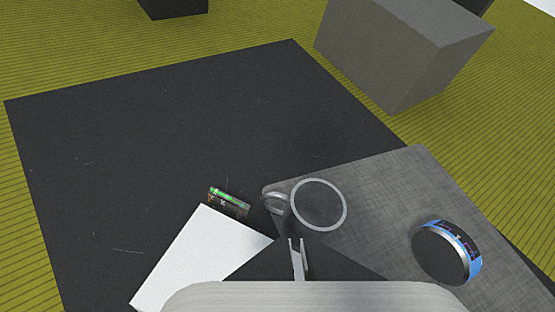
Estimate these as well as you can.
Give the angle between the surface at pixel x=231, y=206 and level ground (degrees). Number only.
89
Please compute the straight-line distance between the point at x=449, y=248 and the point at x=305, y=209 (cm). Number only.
19.6
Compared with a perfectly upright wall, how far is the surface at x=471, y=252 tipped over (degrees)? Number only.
70
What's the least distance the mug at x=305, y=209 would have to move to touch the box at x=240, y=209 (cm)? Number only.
1.5
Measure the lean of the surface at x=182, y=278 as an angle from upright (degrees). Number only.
90
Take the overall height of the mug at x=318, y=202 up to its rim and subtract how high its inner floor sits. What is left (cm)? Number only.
7.1
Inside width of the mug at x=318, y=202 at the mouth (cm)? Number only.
6.6
